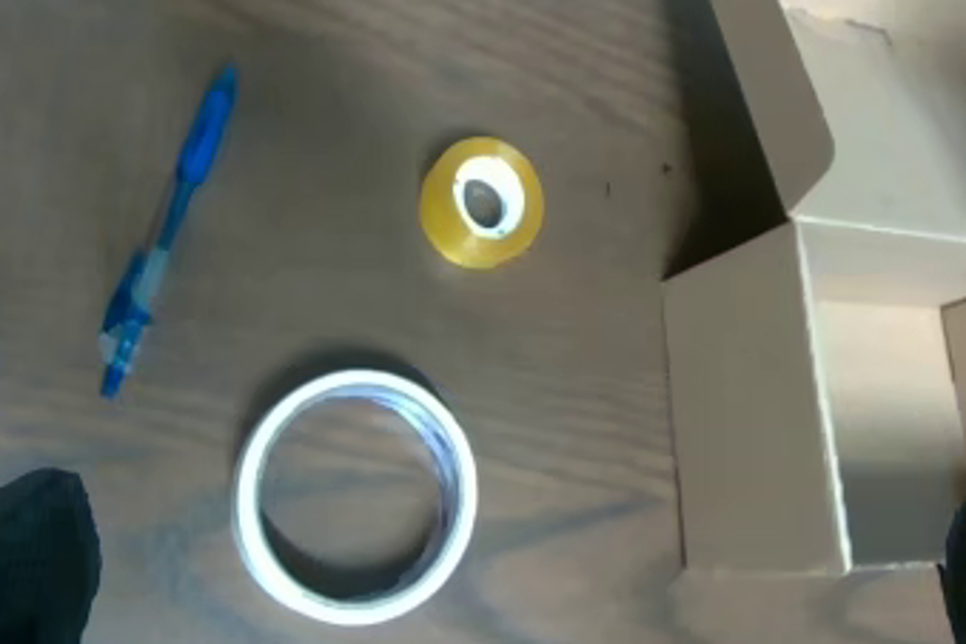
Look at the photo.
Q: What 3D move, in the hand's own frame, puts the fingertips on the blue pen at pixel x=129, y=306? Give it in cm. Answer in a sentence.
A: In the gripper frame, the offset from the fingertips to the blue pen at pixel x=129, y=306 is 14.3 centimeters left, 11.8 centimeters down and 22.1 centimeters forward.
